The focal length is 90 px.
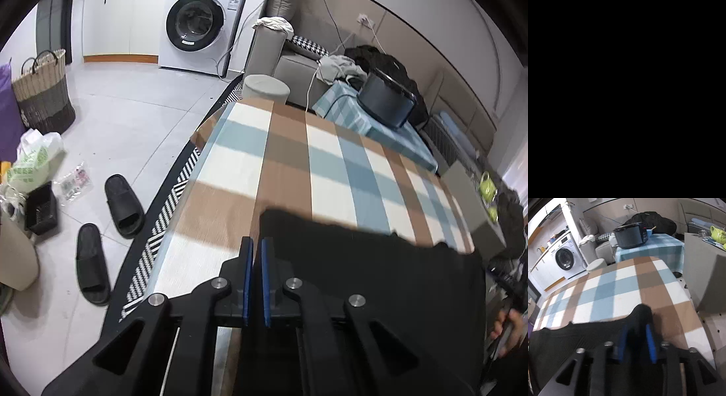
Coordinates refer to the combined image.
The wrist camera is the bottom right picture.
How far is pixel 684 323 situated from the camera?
14.9 centimetres

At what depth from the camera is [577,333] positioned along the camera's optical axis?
0.616 ft

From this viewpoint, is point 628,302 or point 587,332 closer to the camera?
point 587,332

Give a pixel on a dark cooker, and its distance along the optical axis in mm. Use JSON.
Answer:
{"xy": [632, 237], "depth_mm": 645}

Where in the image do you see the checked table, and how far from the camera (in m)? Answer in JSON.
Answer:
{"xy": [609, 292], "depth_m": 0.273}

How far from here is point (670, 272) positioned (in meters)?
0.256

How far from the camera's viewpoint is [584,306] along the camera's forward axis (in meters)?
0.268

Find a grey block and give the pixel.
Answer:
(715, 277)

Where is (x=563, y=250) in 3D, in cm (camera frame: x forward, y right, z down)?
(140.3, -131.2, -95.5)

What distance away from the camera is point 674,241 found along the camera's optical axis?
70.1 cm

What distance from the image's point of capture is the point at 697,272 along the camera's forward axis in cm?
40.1

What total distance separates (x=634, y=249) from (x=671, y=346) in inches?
30.33

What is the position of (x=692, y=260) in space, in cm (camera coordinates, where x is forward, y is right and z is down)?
(44.6, 39.9, -23.9)

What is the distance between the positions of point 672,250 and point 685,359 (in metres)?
0.811

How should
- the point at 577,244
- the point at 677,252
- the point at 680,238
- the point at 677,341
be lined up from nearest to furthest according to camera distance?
the point at 677,341, the point at 677,252, the point at 680,238, the point at 577,244

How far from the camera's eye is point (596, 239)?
1.418m

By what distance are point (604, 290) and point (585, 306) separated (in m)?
0.077

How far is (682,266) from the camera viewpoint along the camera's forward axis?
74.5 centimetres

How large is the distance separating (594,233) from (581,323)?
7.075 ft

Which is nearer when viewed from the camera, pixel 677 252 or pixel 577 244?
pixel 677 252
